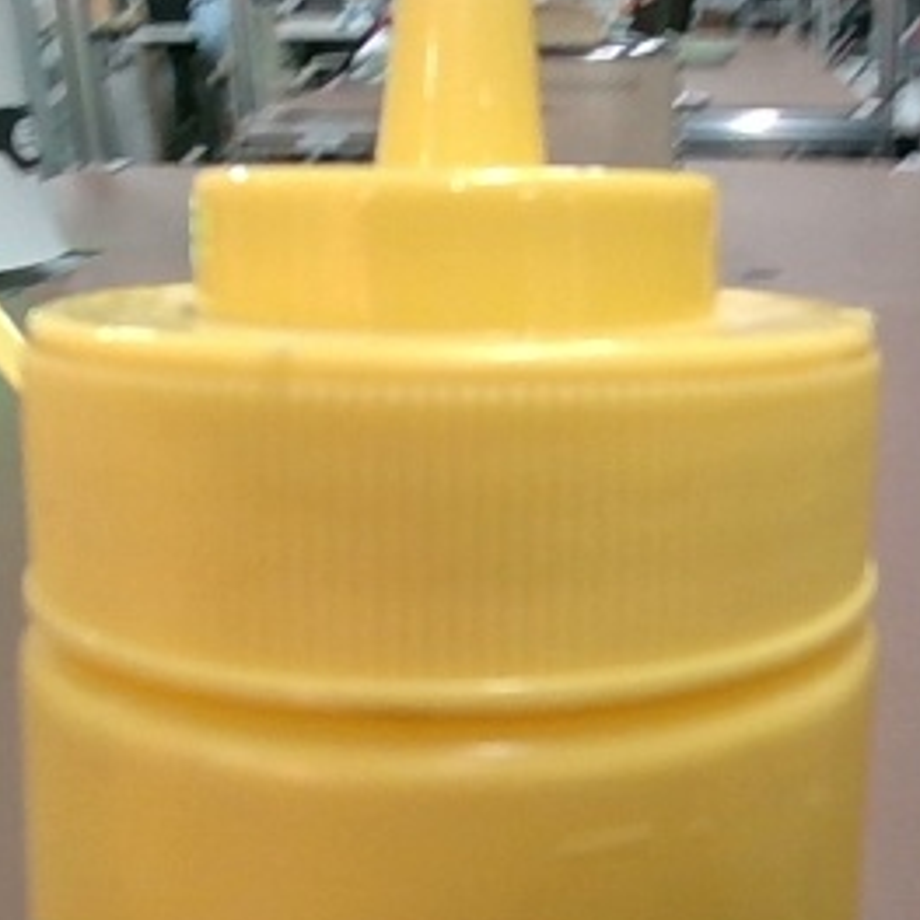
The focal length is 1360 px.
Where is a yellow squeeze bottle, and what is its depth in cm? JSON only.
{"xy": [449, 652], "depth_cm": 7.7}
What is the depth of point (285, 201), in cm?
8.0
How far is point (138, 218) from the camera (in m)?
1.515
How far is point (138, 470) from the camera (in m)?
0.079
